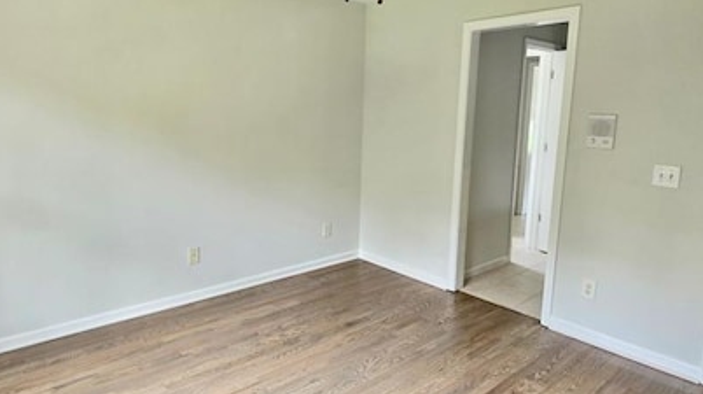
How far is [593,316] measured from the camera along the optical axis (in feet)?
10.4

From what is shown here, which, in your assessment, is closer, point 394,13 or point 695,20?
point 695,20

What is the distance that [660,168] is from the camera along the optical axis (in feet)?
9.13

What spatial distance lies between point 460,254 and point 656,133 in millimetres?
1638

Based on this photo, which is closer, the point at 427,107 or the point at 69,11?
the point at 69,11

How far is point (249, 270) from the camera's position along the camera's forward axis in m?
3.77

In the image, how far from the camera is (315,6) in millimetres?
3796

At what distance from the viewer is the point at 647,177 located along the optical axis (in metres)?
2.84

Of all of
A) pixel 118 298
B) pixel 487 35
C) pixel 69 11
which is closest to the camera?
pixel 69 11

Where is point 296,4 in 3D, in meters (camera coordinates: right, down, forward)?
(-0.46, -1.56, 3.66)

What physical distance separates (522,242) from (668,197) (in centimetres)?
266

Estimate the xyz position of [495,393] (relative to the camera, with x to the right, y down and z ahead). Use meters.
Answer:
(0.74, 1.02, 2.59)

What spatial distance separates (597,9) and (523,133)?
3.13 meters

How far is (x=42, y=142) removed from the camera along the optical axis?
8.42ft

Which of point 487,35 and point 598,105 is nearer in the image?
point 598,105

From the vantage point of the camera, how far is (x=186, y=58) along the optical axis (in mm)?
3095

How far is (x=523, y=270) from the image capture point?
4490mm

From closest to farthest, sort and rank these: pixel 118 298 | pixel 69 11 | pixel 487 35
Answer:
pixel 69 11
pixel 118 298
pixel 487 35

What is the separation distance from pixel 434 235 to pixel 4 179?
307 cm

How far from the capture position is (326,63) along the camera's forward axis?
398 cm

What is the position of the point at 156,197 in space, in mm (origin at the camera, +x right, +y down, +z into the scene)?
(-1349, -4, 3112)

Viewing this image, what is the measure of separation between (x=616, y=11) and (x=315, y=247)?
9.28 ft

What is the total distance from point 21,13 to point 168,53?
0.86 metres
